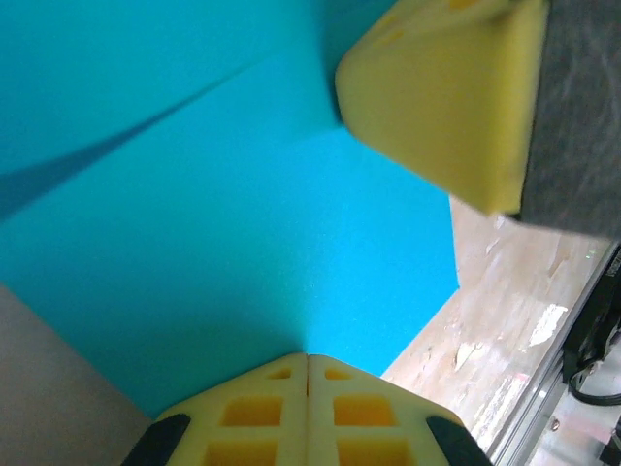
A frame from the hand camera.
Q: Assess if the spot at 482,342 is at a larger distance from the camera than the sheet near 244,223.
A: yes
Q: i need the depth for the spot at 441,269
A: 5.0 inches
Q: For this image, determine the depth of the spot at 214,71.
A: 2.4 inches
